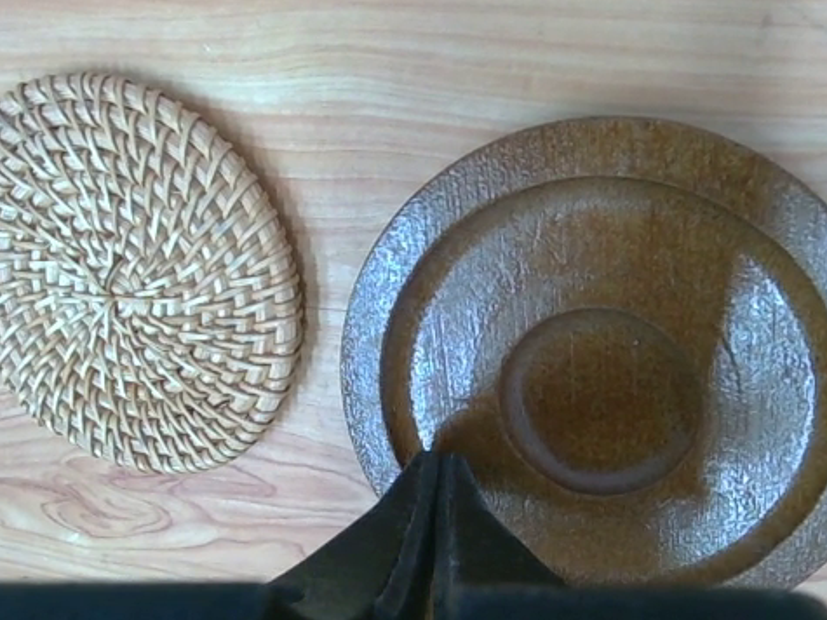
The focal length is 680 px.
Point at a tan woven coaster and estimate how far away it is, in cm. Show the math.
Location: (122, 263)
Opposite edges: (12, 92), (239, 452)
Size in the image = sqrt((239 - 12)**2 + (452 - 92)**2) = 426 px
Actual size ~ 9.6 cm
Distance from the camera = focal length * actual size / size in the image = 680 * 9.6 / 426 = 15.3 cm
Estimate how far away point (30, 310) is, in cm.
17.2
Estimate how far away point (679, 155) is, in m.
0.115
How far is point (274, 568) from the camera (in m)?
0.187
